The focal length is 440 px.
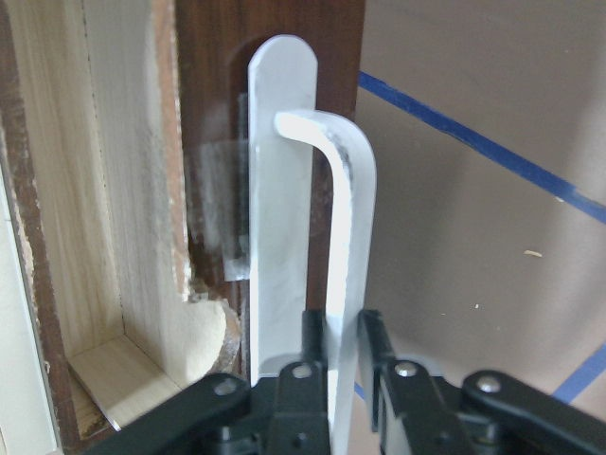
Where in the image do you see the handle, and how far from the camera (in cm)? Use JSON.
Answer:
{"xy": [352, 218], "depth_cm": 12.9}

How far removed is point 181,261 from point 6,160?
14.3cm

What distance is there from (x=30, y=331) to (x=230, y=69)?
0.218 m

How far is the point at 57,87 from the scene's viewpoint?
260 mm

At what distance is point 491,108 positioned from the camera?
253 millimetres

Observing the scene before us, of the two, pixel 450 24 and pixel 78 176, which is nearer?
pixel 450 24

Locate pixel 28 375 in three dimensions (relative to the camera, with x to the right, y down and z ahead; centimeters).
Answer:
(-16.7, 8.9, 26.2)

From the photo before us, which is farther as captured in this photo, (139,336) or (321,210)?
(139,336)

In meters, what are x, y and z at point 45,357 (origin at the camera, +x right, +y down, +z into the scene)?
(-0.156, 0.078, 0.260)

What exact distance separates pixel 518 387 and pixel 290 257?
0.257ft

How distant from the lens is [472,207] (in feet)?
0.907

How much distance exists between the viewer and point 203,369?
0.304 metres

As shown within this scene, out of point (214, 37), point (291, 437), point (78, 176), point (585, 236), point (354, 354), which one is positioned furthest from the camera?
point (78, 176)

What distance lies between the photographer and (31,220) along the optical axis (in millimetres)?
229

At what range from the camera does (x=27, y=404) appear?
10.56 inches

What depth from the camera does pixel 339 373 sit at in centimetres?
14.4

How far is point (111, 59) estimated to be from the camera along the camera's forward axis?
0.258 metres

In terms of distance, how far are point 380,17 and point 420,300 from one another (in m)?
0.195
